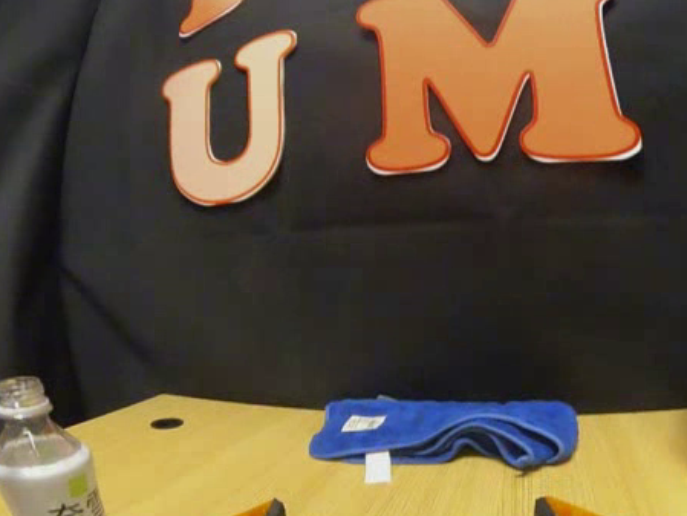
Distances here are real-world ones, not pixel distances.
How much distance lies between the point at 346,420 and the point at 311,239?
29.3 cm

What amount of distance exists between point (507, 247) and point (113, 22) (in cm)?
111.9

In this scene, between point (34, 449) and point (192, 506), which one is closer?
point (34, 449)

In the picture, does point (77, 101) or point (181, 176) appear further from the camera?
point (77, 101)

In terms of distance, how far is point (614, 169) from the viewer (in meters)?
0.507

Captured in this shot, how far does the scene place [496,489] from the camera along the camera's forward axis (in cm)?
41.7

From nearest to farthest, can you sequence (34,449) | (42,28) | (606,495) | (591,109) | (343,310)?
(34,449) → (606,495) → (591,109) → (343,310) → (42,28)

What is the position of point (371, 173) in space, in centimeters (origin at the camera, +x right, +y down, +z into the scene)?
(3.6, -13.0, 65.9)

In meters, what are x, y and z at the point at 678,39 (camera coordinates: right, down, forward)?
(0.395, -0.320, 0.441)

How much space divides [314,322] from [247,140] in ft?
1.124

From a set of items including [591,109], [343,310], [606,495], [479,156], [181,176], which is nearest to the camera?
[606,495]

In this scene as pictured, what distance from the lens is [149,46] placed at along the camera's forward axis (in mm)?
914

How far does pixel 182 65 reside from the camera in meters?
0.846

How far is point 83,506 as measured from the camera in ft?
0.619

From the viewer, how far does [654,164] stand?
0.480 metres

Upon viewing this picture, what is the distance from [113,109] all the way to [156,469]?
0.828 m

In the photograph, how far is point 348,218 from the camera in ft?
2.228

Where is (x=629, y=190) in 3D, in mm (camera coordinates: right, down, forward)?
(331, -96, 500)

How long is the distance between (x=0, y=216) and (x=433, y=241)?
871mm

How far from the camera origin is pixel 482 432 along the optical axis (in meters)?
0.486

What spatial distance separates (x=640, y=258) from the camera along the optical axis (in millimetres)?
502

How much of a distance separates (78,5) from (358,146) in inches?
40.65

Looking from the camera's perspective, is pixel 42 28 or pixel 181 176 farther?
pixel 42 28
